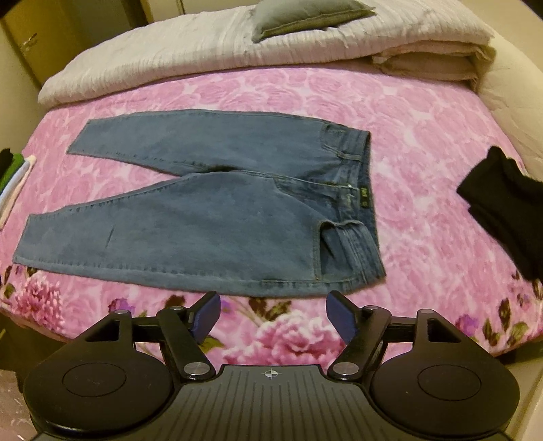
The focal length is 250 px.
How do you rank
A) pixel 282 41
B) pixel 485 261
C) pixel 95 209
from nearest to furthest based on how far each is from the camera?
pixel 485 261 → pixel 95 209 → pixel 282 41

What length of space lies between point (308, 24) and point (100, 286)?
916 millimetres

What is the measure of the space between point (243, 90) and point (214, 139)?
21.4 cm

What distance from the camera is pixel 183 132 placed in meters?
0.595

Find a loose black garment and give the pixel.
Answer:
(502, 204)

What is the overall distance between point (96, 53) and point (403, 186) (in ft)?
4.886

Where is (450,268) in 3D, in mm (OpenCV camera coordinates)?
(332, 60, 387)

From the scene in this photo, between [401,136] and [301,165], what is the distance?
285mm

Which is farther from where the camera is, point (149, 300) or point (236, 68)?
point (236, 68)

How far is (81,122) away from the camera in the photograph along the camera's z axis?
2.307ft

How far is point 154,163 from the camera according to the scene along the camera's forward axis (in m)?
0.558

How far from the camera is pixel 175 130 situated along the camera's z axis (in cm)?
60.3

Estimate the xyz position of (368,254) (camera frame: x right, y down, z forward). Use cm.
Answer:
(15.5, 3.0, 39.2)

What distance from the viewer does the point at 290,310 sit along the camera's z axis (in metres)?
0.388

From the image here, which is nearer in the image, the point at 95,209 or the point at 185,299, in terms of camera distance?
the point at 185,299

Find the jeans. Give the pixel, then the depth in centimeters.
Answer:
(204, 217), 46.4 centimeters

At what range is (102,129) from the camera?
0.658m

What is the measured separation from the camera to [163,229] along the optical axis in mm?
464

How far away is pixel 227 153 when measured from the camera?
0.545 m
